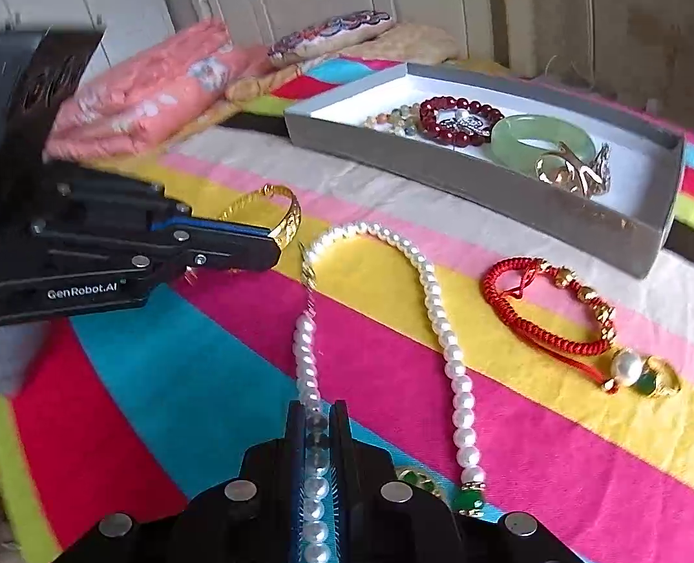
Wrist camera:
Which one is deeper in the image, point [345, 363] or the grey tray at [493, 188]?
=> the grey tray at [493, 188]
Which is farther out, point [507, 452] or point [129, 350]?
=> point [129, 350]
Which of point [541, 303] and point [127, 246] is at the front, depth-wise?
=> point [127, 246]
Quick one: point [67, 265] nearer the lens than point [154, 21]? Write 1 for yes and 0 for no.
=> 1
